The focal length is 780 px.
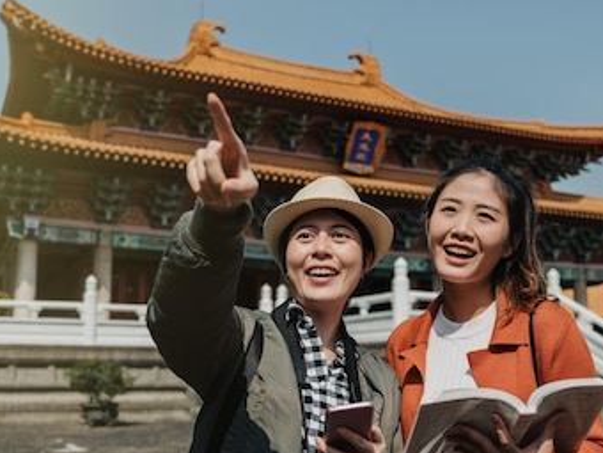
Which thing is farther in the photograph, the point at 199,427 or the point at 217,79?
the point at 217,79

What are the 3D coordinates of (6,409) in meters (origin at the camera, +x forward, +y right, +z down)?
(13.69, -5.11, 3.18)

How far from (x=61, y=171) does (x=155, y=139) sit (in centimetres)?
245

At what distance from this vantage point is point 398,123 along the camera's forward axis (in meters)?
19.2

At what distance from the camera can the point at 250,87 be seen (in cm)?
1741

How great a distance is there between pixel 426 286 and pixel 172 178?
7.93 metres

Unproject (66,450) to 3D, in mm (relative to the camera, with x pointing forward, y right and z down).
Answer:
(9779, -2930, 2794)

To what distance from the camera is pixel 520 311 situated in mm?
1754

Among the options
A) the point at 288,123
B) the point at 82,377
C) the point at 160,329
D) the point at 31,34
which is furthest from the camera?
the point at 288,123

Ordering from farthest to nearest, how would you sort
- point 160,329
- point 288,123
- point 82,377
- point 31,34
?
point 288,123 → point 31,34 → point 82,377 → point 160,329

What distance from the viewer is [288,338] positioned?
5.62 ft

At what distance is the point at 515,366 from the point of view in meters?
1.68

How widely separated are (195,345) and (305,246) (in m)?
0.39

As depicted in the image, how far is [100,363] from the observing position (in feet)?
42.8

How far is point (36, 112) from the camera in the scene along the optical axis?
1931cm

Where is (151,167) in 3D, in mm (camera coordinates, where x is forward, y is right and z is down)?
(16235, -3030, -1171)

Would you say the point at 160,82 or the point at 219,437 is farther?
the point at 160,82

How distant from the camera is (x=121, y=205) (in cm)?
1683

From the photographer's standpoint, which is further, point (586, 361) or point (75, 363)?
point (75, 363)

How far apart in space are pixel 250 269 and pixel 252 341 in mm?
18234

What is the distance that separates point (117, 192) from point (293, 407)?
1545 cm

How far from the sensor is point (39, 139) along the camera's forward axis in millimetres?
14927

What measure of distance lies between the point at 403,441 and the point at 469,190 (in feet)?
2.00
